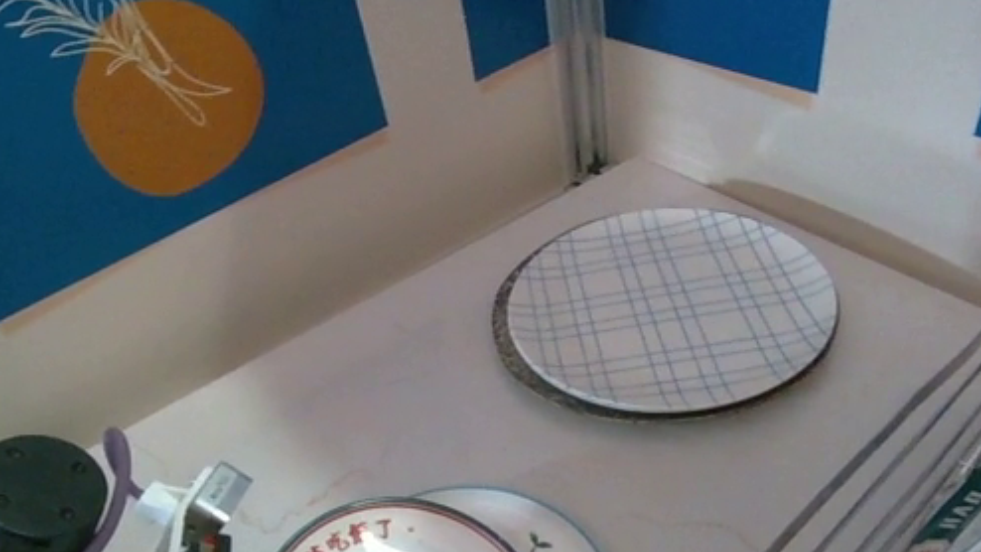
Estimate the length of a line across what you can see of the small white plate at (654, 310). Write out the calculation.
Physical span: about 25.2 cm
Edge pixels: (509, 311), (837, 311)
Span in the image = 837 - 509 = 328 px
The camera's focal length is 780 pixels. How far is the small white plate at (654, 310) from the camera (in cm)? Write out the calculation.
Distance = focal length * physical span / span in the image = 780 * 25.2 / 328 = 59.9 cm
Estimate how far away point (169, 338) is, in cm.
76.9
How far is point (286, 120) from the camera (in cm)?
71.8
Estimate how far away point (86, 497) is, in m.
0.342
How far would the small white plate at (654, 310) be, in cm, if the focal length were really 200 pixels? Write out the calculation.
Distance = focal length * physical span / span in the image = 200 * 25.2 / 328 = 15.4 cm
